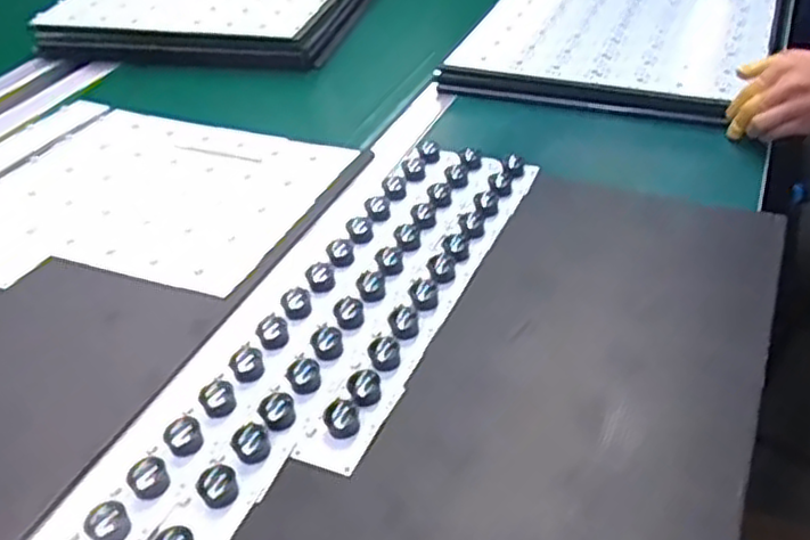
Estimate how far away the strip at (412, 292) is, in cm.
63.1
